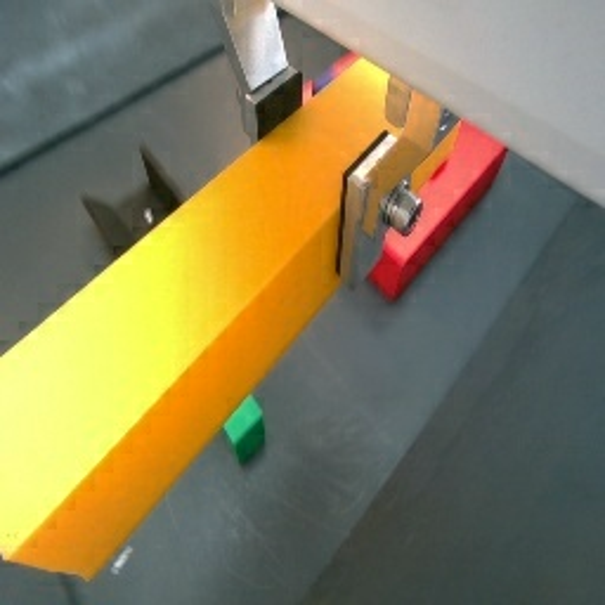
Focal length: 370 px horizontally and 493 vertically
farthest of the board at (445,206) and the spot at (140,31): the spot at (140,31)
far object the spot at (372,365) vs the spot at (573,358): the spot at (372,365)
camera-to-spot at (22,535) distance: 8cm
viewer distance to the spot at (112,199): 47cm
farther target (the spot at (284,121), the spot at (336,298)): the spot at (336,298)
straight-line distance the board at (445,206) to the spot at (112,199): 40cm
